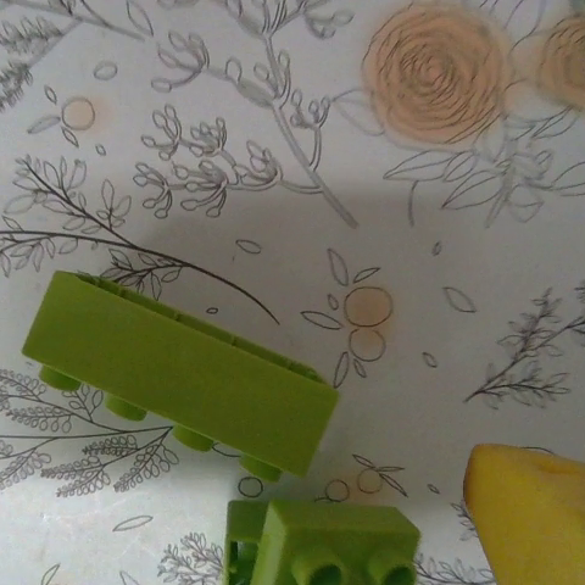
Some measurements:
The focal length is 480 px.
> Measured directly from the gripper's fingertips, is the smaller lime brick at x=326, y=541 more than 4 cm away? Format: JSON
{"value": false}
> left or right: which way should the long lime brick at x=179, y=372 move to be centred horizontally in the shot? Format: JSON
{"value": "right"}
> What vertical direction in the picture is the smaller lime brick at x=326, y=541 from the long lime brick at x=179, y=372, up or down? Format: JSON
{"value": "down"}
